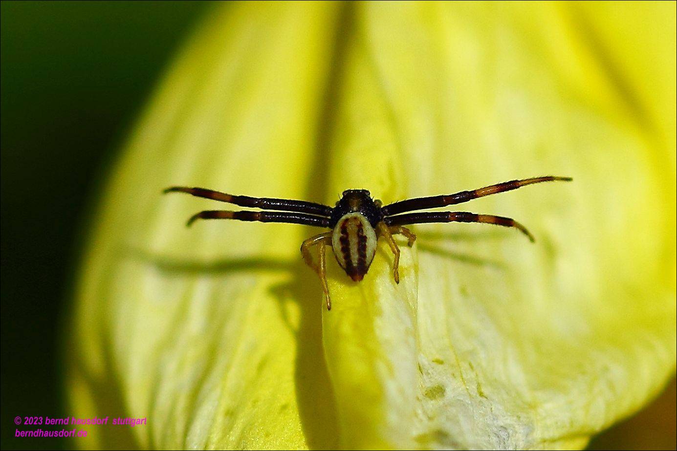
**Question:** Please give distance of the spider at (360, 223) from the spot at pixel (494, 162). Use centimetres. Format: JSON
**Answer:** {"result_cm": 0.6}

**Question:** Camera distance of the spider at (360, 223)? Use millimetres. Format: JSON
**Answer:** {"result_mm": 50}

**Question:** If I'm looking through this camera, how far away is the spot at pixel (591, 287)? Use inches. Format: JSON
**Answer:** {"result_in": 1.9}

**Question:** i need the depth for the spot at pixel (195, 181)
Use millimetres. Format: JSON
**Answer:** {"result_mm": 50}

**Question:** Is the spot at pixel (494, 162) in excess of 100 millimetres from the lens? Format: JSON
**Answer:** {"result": false}

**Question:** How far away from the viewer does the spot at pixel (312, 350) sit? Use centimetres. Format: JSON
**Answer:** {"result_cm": 4.4}

